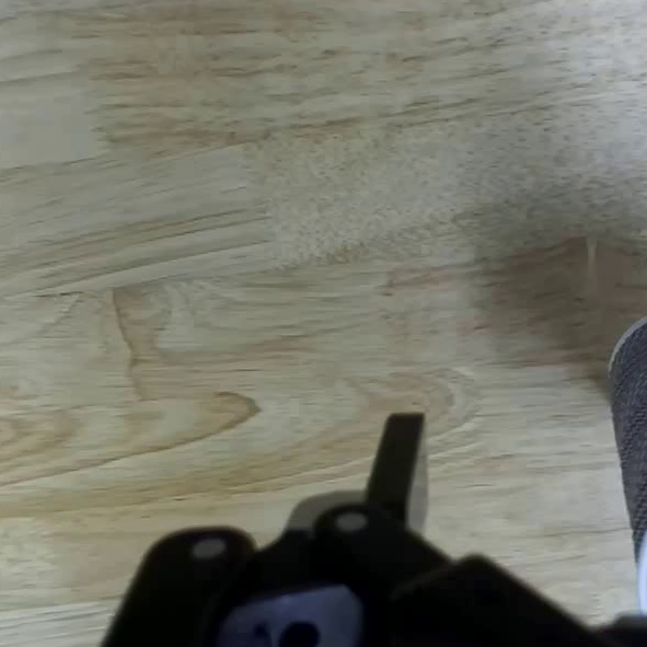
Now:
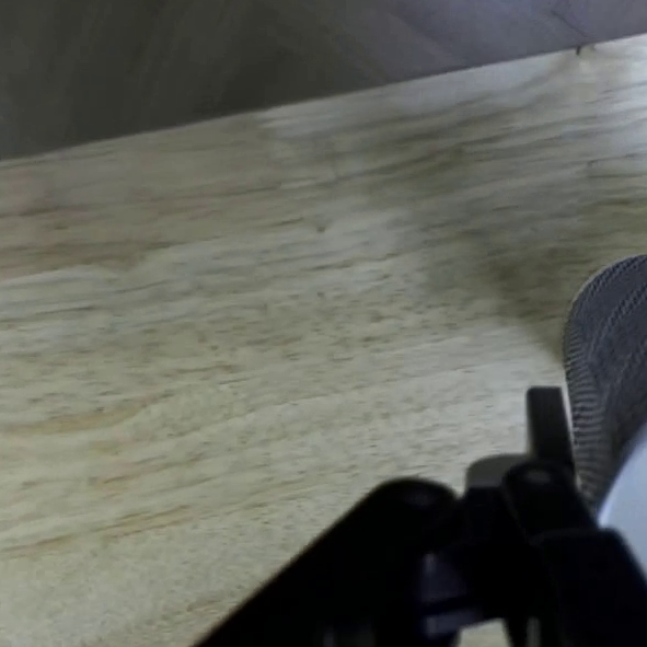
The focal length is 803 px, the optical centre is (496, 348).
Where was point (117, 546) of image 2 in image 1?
[399, 138]
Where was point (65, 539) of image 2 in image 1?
[351, 123]
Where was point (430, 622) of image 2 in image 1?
on the gripper
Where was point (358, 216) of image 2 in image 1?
out of view
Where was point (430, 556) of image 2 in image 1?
on the gripper
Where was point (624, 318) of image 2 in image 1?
moved
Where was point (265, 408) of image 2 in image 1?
out of view
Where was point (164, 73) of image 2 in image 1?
out of view
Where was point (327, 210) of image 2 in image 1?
out of view
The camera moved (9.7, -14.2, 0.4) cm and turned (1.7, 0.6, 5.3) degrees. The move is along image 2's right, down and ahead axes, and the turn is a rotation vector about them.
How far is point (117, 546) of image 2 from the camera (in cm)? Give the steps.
In image 1: (399, 138)
Lens distortion: small
Without the rotation = (399, 138) rotated by (-1.7, -0.6, -5.3) degrees = (373, 173)
Shift in y = 173 − 546 = -373 px
Pixels from centre = 173 − 348 = -175 px
Depth = (focal length × move down − pixels from centre × move ahead) ÷ shift = (803 × (-14.2) − (-175) × 0.4) ÷ (-373) = (-11402.6 − (-70)) ÷ (-373) = -11332.6 ÷ (-373) = 30.4 cm
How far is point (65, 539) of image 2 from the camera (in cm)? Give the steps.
In image 1: (351, 123)
Lens distortion: small
Without the rotation = (351, 123) rotated by (-1.7, -0.6, -5.3) degrees = (324, 163)
Shift in y = 163 − 539 = -376 px
Pixels from centre = 163 − 348 = -185 px
Depth = (focal length × move down − pixels from centre × move ahead) ÷ shift = (803 × (-14.2) − (-185) × 0.4) ÷ (-376) = (-11402.6 − (-74)) ÷ (-376) = -11328.6 ÷ (-376) = 30.1 cm
